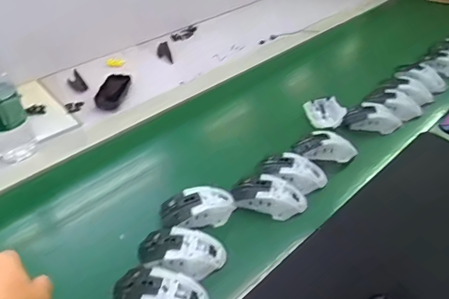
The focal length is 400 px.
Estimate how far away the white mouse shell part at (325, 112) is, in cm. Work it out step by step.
Edges: (303, 109), (347, 109)
Real span ≈ 8.7 cm
Span in the image = 347 − 303 = 44 px
Distance = focal length × real span / span in the image = 400 × 8.7 / 44 = 79.1 cm
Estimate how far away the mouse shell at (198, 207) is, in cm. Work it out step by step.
Edges: (159, 209), (236, 206)
Real span ≈ 11.5 cm
Span in the image = √((236 − 159)² + (209 − 206)²) = 77 px
Distance = focal length × real span / span in the image = 400 × 11.5 / 77 = 59.7 cm
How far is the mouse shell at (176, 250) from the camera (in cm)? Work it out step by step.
Edges: (143, 239), (225, 264)
Real span ≈ 11.6 cm
Span in the image = √((225 − 143)² + (264 − 239)²) = 86 px
Distance = focal length × real span / span in the image = 400 × 11.6 / 86 = 54.0 cm
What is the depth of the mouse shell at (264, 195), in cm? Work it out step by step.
Edges: (236, 185), (306, 209)
Real span ≈ 11.6 cm
Span in the image = √((306 − 236)² + (209 − 185)²) = 74 px
Distance = focal length × real span / span in the image = 400 × 11.6 / 74 = 62.7 cm
